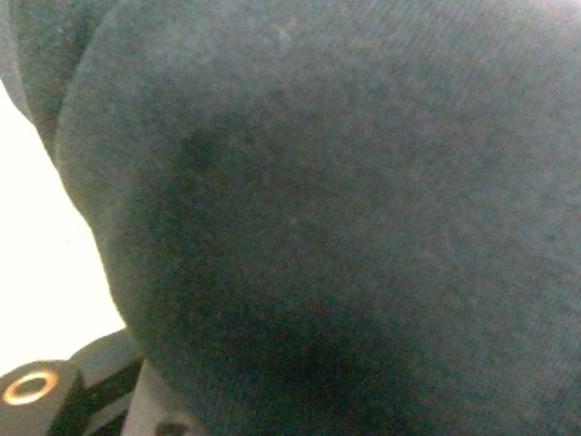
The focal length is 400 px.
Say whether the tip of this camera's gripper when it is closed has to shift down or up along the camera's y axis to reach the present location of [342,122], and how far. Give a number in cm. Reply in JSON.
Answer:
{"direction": "up", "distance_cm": 1.9}

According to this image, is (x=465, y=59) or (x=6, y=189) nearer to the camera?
(x=465, y=59)

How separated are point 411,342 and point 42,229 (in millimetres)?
233

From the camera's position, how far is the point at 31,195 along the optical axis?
8.71 inches

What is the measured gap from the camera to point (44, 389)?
0.064 metres

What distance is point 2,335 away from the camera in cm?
21.5

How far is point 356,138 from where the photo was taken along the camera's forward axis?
47mm

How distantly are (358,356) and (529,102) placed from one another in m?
0.037

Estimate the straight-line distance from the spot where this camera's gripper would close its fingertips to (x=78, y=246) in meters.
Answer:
0.174

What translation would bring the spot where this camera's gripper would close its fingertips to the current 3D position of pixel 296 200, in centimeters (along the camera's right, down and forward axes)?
(-1.0, -1.0, -6.4)

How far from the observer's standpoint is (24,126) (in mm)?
221

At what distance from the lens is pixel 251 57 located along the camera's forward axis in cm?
4.8

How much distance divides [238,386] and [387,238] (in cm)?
3.0

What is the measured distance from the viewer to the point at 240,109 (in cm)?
4.9

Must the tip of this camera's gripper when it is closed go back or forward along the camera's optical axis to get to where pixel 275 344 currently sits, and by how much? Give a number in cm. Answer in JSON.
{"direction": "back", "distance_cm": 6.1}

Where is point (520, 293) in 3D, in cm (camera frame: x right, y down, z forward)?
(2.6, 0.9, 4.5)

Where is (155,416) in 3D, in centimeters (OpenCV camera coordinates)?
(-2.1, 3.0, 6.0)

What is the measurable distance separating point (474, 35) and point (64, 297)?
24.1cm

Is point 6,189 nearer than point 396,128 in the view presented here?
No

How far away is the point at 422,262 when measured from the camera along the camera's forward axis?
0.152ft

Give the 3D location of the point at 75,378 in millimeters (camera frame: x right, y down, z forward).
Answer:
(-36, 27, 66)

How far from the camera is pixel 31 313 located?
8.63 inches

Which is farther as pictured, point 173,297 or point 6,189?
point 6,189

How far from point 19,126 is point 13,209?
0.047 meters
